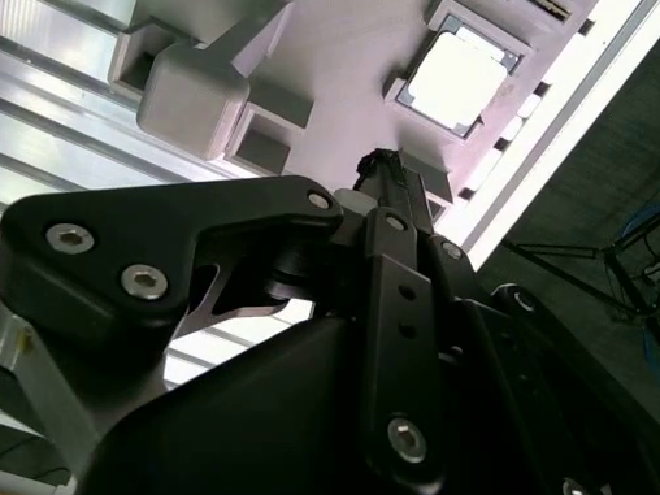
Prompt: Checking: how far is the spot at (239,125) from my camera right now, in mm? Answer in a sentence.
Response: In camera coordinates, the spot at (239,125) has a depth of 270 millimeters.

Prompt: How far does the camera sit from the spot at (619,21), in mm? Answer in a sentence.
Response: The range from the camera to the spot at (619,21) is 267 millimeters.

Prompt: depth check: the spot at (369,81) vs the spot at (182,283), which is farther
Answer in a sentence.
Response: In this photo, of the spot at (369,81) and the spot at (182,283), the more distant one is the spot at (369,81).

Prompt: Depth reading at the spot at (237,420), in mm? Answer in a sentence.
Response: The spot at (237,420) lies at roughly 67 millimeters from the camera.

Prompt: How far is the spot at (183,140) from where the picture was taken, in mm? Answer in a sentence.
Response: From where the picture was taken, the spot at (183,140) is about 169 millimeters away.

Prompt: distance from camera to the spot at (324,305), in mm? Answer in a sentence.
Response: In this image, the depth of the spot at (324,305) is roughly 116 millimeters.

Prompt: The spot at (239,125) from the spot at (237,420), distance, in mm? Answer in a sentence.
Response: As the crow flies, the spot at (239,125) to the spot at (237,420) is 224 millimeters.

